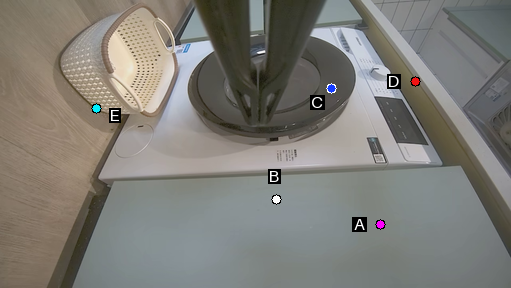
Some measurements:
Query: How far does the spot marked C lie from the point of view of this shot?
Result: I'd say 52.9 centimeters.
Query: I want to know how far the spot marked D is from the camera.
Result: Around 52.6 centimeters.
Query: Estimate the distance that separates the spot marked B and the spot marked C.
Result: My estimate is 33.6 centimeters.
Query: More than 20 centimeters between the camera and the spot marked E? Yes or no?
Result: yes
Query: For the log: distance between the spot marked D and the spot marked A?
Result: approx 42.0 centimeters
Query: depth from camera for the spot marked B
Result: It's roughly 39.9 centimeters from the lens.
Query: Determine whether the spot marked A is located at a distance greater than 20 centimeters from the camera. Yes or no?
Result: yes
